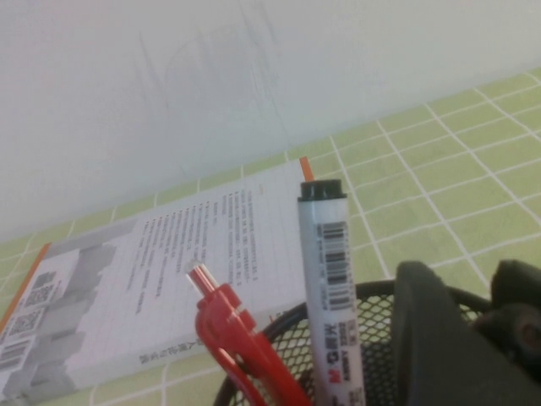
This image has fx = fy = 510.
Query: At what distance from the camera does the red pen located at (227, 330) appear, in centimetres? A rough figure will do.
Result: 15
